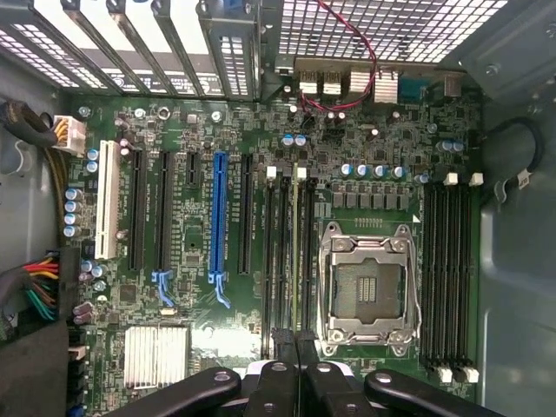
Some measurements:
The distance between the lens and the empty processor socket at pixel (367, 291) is 26.4 centimeters.
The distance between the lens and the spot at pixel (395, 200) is 26.7 centimeters.
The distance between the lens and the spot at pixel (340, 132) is 25.7 centimeters.
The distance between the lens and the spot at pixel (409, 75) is 24.9 centimeters.
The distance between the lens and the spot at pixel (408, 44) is 21.1 centimeters.
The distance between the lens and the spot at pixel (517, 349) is 23.1 centimeters.
